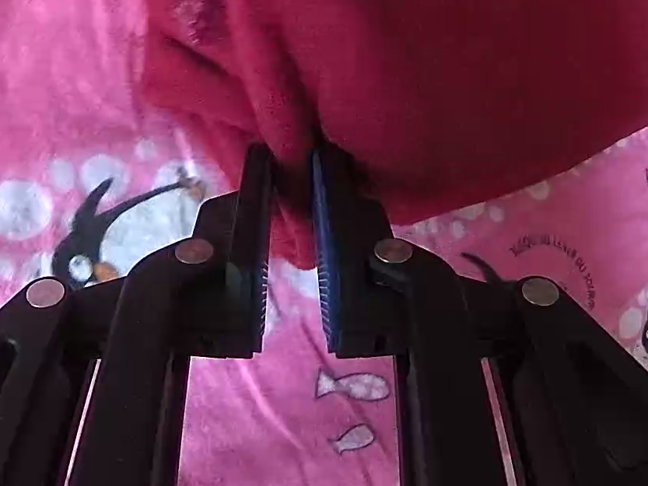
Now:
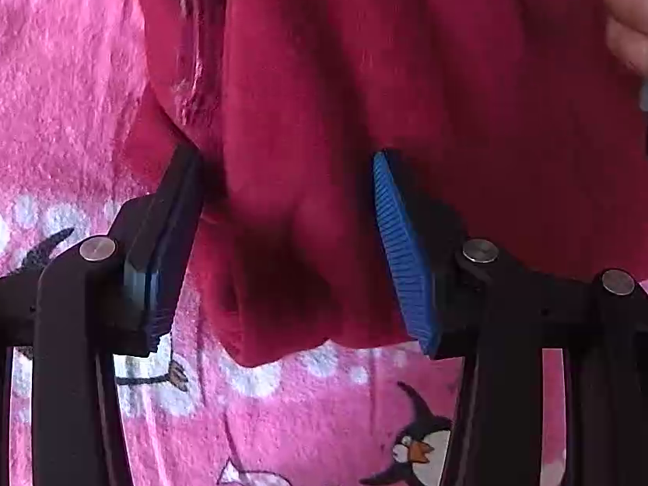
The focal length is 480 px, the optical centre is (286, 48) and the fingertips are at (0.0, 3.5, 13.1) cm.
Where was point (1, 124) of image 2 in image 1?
[16, 98]
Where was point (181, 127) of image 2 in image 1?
[193, 47]
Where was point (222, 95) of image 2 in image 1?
[227, 5]
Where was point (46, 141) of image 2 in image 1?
[63, 102]
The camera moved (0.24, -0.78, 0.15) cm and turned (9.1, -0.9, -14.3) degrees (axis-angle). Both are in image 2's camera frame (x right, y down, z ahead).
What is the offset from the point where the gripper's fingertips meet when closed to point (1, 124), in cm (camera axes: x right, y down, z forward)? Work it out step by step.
Match in image 1: (16, 98)
Lens distortion: too large to triangulate
Depth by eye ≈ 11.8 cm
Right of the camera ≈ -8.1 cm
Down from the camera ≈ 2.2 cm
Offset = (right, down, depth) - fingertips = (-8.1, 2.2, 11.8) - (0.0, 3.5, 13.1) = (-8.1, -1.3, -1.3) cm
Is that point where the fingertips would close? no
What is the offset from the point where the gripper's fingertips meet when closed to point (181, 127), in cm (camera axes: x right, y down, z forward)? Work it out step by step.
Match in image 1: (193, 47)
Lens distortion: too large to triangulate
Depth by eye ≈ 12.6 cm
Right of the camera = (x - centre x) * depth / focal length = (181 - 286) * 12.6 / 480 = -2.8 cm
Down from the camera = (y - centre y) * depth / focal length = (127 - 48) * 12.6 / 480 = 2.1 cm
Offset = (right, down, depth) - fingertips = (-2.8, 2.1, 12.6) - (0.0, 3.5, 13.1) = (-2.8, -1.4, -0.5) cm
Is that point where the fingertips would close? maybe
